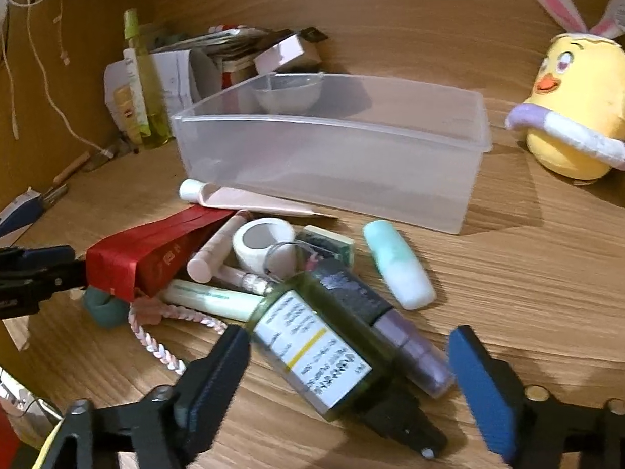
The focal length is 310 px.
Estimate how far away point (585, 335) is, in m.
0.150
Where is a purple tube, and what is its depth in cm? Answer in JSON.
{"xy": [418, 350], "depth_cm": 13.4}
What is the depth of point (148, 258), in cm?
14.7
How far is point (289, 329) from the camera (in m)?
0.110
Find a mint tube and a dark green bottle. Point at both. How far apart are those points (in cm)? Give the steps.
Mint tube: pixel (398, 269), depth ≈ 17.9 cm
Dark green bottle: pixel (323, 350), depth ≈ 10.7 cm
Difference in the image plane ≈ 4.6 cm
Depth difference = 17.9 − 10.7 = 7.2 cm
Straight-line distance = √(difference in the image plane² + depth difference²) = √(4.6² + 7.2²) = 8.5 cm
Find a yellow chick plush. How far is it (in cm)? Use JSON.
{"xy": [585, 117], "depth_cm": 21.5}
